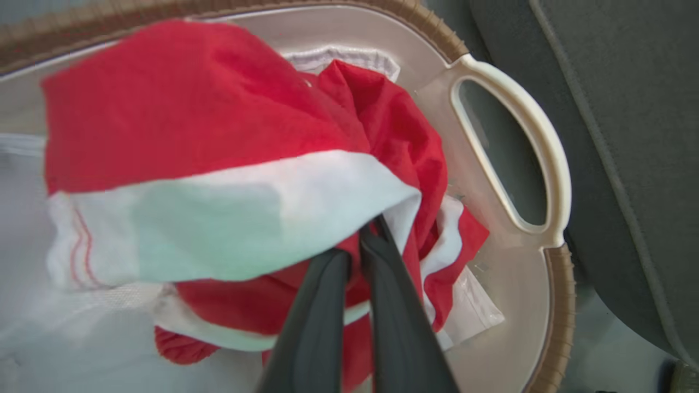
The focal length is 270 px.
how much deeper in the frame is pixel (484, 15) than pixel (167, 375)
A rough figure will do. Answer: It's 149 mm deeper.
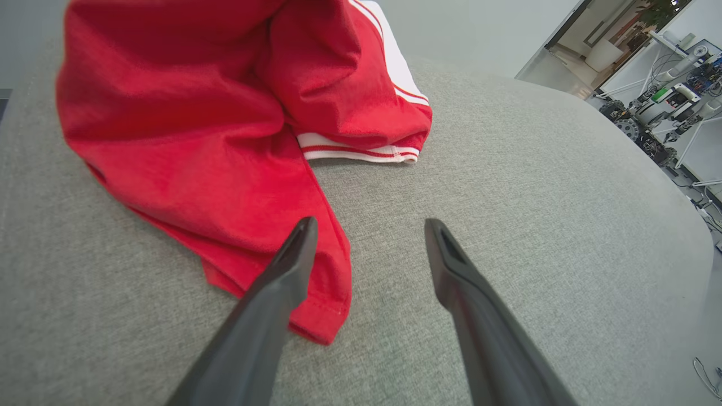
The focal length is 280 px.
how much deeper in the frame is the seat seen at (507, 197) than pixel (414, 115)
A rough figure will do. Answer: It's 40 mm deeper.
